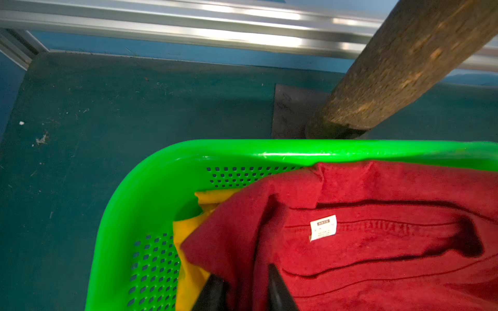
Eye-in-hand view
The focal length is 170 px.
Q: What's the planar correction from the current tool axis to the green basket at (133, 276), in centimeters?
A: 8.4 cm left and 4.2 cm down
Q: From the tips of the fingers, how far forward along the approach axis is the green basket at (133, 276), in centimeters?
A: 1.7 cm
